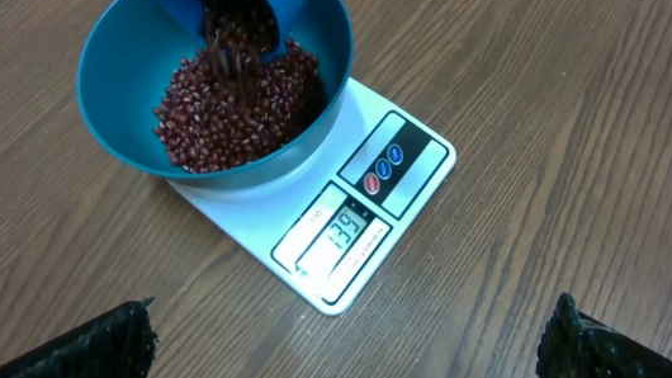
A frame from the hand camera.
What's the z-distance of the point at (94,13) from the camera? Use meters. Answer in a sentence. The distance between the lens and the point at (94,13) is 0.410 meters.
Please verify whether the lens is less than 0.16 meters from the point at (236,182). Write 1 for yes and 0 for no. 0
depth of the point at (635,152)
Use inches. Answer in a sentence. In camera coordinates, the point at (635,152) has a depth of 11.8 inches.
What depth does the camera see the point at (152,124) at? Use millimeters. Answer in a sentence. The distance from the camera to the point at (152,124) is 293 millimeters.
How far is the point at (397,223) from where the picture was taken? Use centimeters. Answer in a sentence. Looking through the camera, the point at (397,223) is about 28.3 centimeters away.
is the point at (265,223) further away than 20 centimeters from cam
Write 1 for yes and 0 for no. 1
